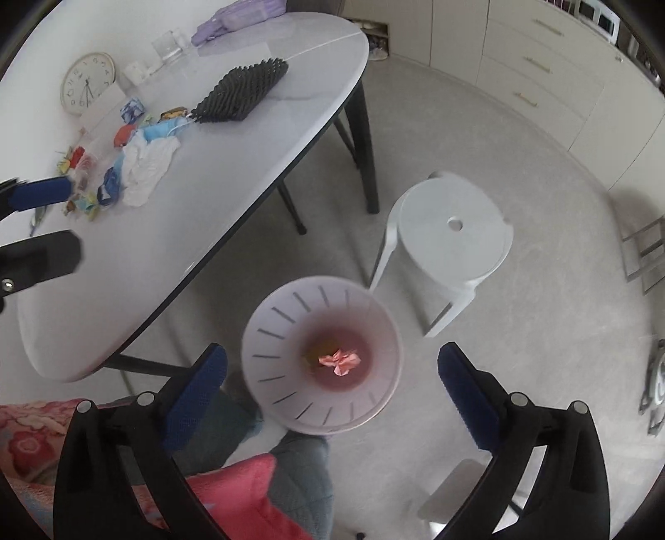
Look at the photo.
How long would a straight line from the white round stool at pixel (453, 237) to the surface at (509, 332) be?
~0.594 meters.
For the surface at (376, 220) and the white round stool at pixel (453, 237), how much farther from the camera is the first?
~0.515 meters.
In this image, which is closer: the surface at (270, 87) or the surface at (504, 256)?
The surface at (270, 87).
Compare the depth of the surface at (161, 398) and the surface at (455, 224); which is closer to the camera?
The surface at (161, 398).
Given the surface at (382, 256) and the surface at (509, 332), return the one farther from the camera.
The surface at (509, 332).
